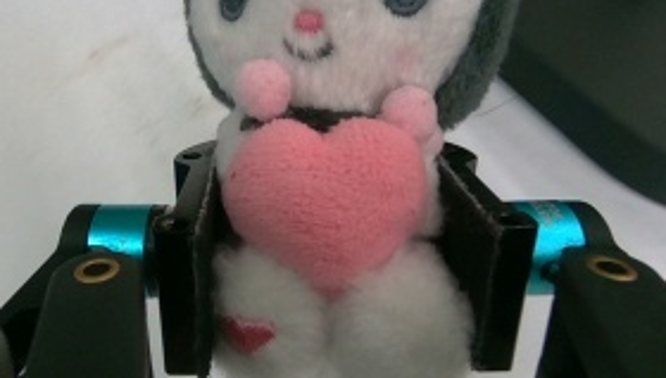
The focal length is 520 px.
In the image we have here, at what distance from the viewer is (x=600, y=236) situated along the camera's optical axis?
0.09 meters

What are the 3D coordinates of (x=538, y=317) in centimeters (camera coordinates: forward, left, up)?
(21.5, -7.9, -5.0)

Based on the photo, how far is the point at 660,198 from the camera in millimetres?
233

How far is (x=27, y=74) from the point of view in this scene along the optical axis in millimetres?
265

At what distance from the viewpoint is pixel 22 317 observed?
6.6 centimetres

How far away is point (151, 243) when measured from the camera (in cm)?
7.8

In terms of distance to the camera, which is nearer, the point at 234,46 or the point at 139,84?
the point at 234,46

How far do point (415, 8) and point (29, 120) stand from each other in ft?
0.80

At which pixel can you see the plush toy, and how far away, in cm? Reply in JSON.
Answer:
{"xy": [331, 112], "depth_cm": 8.4}

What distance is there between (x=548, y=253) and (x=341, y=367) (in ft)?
0.12

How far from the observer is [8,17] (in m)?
0.28

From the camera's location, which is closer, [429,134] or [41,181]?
[429,134]

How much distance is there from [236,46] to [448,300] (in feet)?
0.17

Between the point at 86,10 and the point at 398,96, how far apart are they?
27.3 centimetres

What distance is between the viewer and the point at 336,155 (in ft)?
0.26

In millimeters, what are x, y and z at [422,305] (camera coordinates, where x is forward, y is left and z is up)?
(82, -13, -18)

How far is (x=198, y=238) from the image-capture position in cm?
7.4
